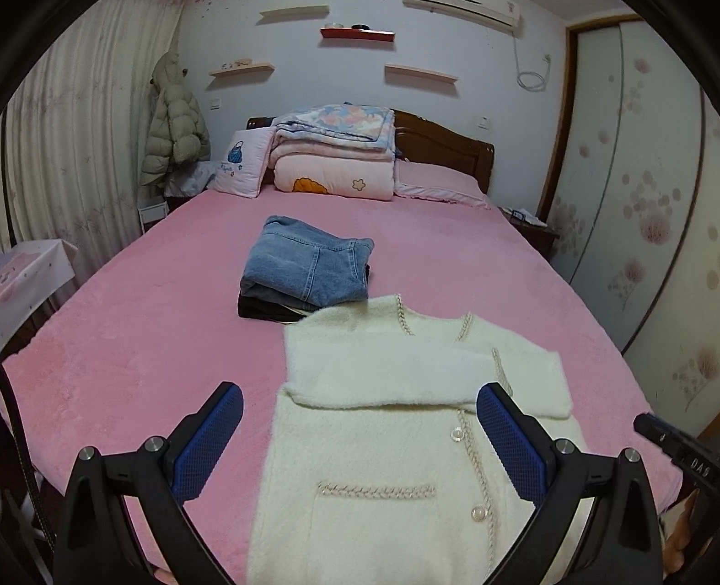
Quick check: how far is the pink plush bedspread at (129, 361) from the spot at (559, 203)? The real-world distance between the pink plush bedspread at (129, 361) and the spot at (559, 203) is approximately 257.4 centimetres.
How far does the spot at (297, 136) lie from the point of view of this shot? The depth of the spot at (297, 136) is 122.2 centimetres.
Of the spot at (581, 308) and the pink plush bedspread at (129, 361), which has the smaller depth? Comparing the spot at (581, 308) and the pink plush bedspread at (129, 361), the smaller distance from the camera belongs to the pink plush bedspread at (129, 361).
What's the camera's distance to the spot at (412, 169)? The depth at the spot at (412, 169) is 167.5 centimetres.
Which object lies further away from the lens, the spot at (177, 135) or the spot at (410, 377)? Ranking the spot at (177, 135) and the spot at (410, 377) by depth, the farther comes out as the spot at (177, 135).
Depth check: which is nearer the camera, the spot at (222, 329) or the spot at (559, 203)? Of the spot at (222, 329) and the spot at (559, 203), the camera is closer to the spot at (222, 329).
If you measured straight from the spot at (410, 377) to the spot at (222, 329) with a ruler, what would you get? The actual distance between the spot at (410, 377) and the spot at (222, 329) is close to 37.9 centimetres.
